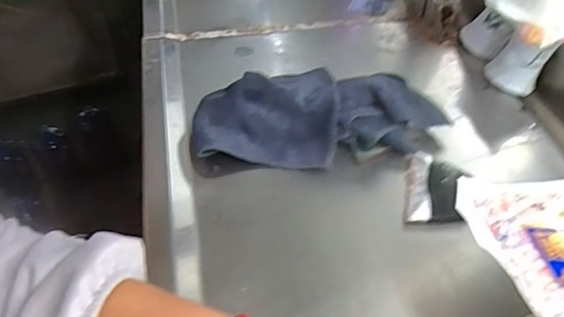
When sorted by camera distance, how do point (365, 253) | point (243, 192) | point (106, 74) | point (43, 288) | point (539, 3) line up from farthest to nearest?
point (106, 74) > point (243, 192) > point (365, 253) > point (539, 3) > point (43, 288)

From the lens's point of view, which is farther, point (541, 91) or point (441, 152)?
point (541, 91)

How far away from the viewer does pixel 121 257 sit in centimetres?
31.6

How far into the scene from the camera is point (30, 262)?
295 millimetres

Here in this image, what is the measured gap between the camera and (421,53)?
2.137 ft

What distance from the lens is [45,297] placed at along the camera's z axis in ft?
0.912

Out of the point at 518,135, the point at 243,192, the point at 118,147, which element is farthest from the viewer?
the point at 118,147

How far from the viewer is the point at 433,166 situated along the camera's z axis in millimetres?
478

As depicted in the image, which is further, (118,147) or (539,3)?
(118,147)

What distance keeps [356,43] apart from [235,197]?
0.997 feet

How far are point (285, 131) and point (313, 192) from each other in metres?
0.070

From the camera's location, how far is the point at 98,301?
29.1 cm

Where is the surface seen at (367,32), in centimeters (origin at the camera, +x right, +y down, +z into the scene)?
(11.6, -17.2, 66.7)

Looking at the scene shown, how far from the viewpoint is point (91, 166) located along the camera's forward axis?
1.142 metres

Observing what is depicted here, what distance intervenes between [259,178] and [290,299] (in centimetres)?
13.9

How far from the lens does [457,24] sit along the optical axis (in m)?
0.650

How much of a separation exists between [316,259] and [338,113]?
0.151m

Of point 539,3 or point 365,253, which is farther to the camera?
point 365,253

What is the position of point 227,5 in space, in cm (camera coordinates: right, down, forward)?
(-10.5, -29.5, 93.9)

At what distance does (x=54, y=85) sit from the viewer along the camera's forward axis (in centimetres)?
162.8

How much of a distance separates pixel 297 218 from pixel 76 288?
0.707 ft

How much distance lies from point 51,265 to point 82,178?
0.924 meters

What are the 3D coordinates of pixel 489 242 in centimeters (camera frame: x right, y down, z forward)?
(13.6, 5.5, 32.1)
